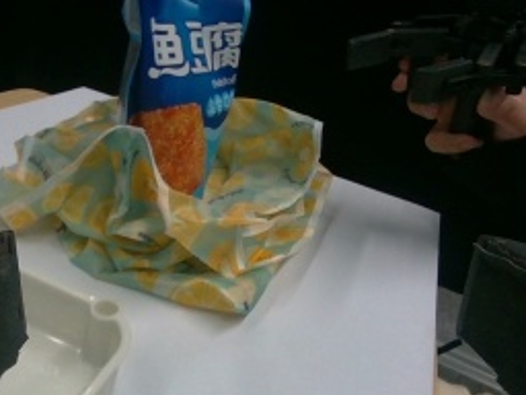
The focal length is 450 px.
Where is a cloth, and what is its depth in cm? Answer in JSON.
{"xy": [181, 247], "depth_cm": 30.0}
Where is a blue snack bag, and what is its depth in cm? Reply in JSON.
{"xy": [185, 23], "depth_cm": 31.4}
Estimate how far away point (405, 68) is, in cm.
39.0
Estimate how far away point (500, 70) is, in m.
0.31
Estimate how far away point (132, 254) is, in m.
0.31
